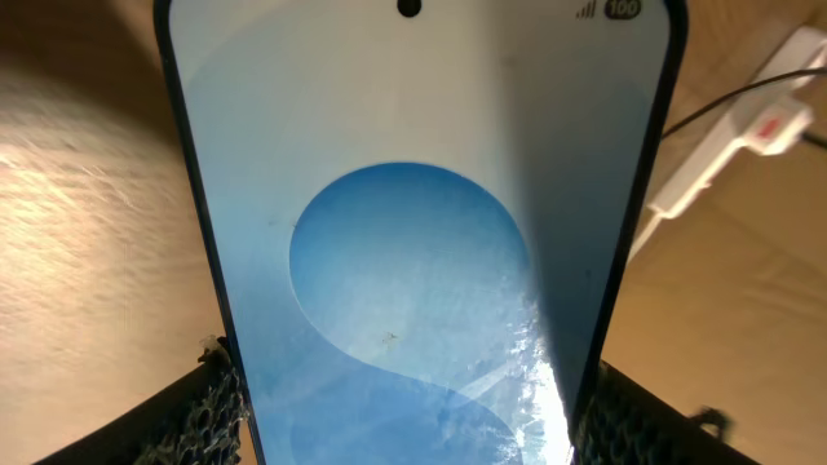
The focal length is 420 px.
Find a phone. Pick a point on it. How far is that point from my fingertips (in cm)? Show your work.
Where the fingertips would meet: at (412, 381), depth ≈ 9.5 cm
Phone: at (420, 136), depth ≈ 6.9 cm
Forward = object depth - fingertip depth = 6.9 - 9.5 = -2.6 cm
Right of the fingertips ≈ 0.2 cm
Down from the fingertips ≈ -5.0 cm
Total distance = sqrt(forward^2 + right^2 + down^2) = sqrt((-2.6)^2 + 0.2^2 + (-5.0)^2) = 5.6 cm
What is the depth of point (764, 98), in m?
0.38
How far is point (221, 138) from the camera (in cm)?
7.0
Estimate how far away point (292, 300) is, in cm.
8.1
